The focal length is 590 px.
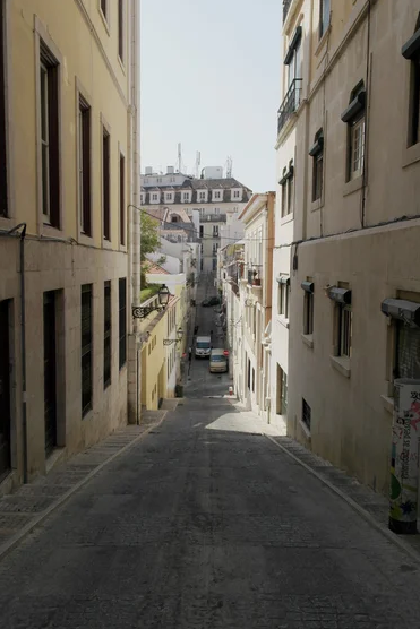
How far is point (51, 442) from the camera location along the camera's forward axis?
8747 mm

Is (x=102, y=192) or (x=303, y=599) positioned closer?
(x=303, y=599)

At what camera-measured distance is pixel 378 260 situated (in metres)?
7.58

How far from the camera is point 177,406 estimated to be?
27352 mm

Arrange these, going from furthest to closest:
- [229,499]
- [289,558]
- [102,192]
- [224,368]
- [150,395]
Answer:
[224,368]
[150,395]
[102,192]
[229,499]
[289,558]

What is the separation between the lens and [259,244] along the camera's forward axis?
79.3 ft

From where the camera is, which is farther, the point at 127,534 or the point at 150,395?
the point at 150,395

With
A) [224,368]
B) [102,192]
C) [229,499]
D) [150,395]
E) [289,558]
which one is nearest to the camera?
[289,558]

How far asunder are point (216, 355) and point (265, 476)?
1510 inches

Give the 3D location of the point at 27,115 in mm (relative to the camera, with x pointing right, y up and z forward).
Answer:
(-2113, 2303, 6886)

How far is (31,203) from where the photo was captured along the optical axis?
23.1 feet

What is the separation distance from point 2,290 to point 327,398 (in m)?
6.61

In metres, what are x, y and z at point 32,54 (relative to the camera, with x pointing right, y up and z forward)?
(-2.09, 3.05, 6.98)

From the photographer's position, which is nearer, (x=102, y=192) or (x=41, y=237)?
(x=41, y=237)

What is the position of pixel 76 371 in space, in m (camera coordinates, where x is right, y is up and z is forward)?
(-2.20, -0.94, 9.75)

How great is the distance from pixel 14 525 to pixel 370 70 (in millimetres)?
7190

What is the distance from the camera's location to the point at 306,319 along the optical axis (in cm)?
1335

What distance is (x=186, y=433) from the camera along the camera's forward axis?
1462 cm

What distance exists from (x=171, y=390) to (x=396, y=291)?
93.0 ft

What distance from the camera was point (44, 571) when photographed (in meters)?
4.41

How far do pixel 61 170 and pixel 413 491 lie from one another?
6.27 metres

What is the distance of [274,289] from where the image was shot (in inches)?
754

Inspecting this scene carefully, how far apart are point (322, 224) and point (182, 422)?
9.77 meters
